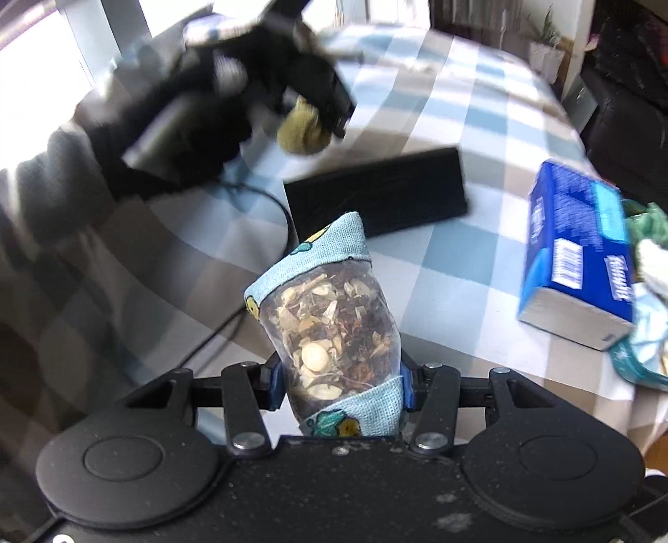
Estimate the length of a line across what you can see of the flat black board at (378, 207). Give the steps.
Physical size ≈ 6.1 cm
Edge pixels: (370, 163), (384, 234)
Size in the image = √((384 - 370)² + (234 - 163)²) = 72 px
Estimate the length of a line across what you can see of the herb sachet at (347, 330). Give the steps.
Physical size ≈ 4.4 cm
Edge pixels: (278, 354), (392, 316)
Size in the image = √((392 - 278)² + (354 - 316)²) = 120 px
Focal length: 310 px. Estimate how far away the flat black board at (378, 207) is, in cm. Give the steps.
Distance = focal length × physical size / size in the image = 310 × 6.1 / 72 = 26.3 cm
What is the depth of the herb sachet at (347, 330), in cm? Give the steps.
Distance = focal length × physical size / size in the image = 310 × 4.4 / 120 = 11.4 cm
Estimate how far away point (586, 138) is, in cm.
70.0
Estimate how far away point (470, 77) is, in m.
0.445
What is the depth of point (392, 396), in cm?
10.0
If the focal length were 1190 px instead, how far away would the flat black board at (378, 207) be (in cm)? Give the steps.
Distance = focal length × physical size / size in the image = 1190 × 6.1 / 72 = 100.8 cm
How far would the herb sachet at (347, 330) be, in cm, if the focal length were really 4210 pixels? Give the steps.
Distance = focal length × physical size / size in the image = 4210 × 4.4 / 120 = 154.4 cm
